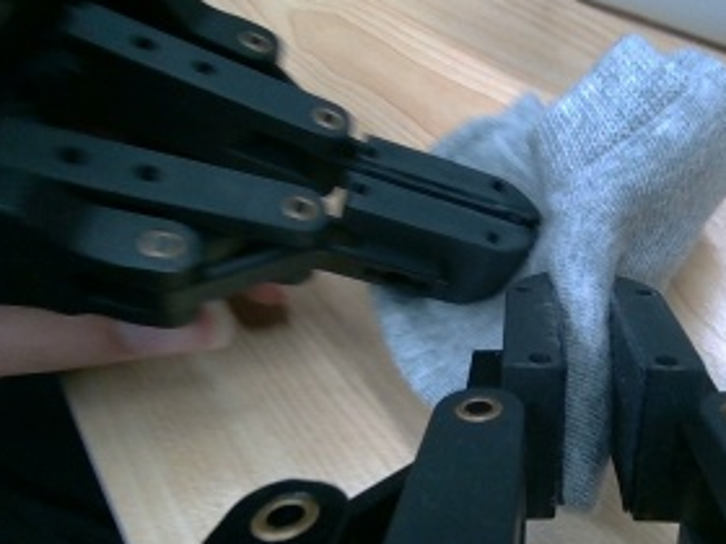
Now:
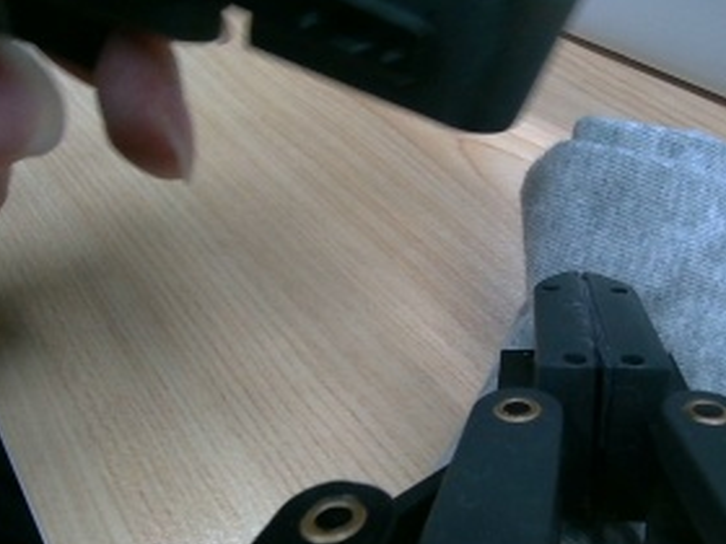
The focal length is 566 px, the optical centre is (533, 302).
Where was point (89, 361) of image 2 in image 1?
[149, 368]
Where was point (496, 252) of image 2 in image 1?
hidden
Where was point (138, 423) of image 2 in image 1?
[192, 424]
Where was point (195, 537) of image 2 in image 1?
hidden
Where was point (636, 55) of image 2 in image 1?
[654, 16]
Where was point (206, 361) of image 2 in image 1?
[246, 364]
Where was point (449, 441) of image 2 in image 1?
hidden
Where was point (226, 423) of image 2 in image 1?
[266, 423]
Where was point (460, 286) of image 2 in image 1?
hidden
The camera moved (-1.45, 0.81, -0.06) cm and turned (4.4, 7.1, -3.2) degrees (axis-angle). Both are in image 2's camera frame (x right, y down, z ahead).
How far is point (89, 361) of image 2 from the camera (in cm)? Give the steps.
Same point in image 1: (149, 368)
Lens distortion: small
Without the rotation = (149, 368) rotated by (-4.4, -7.1, 3.2) degrees = (26, 395)
Disparity in x = 26 - 89 = -63 px
Pixels from centre = 26 - 533 = -507 px
Depth = (focal length × move right - pixels from centre × move ahead) / disparity = (566 × (-1.45) - (-507) × (-0.06)) / (-63) = (-820.7 - 30.42) / (-63) = -851.12 / (-63) = 13.5 cm
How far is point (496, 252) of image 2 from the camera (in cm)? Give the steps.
Same point in image 1: hidden, so can't triangulate
Depth by eye ≈ 15.2 cm
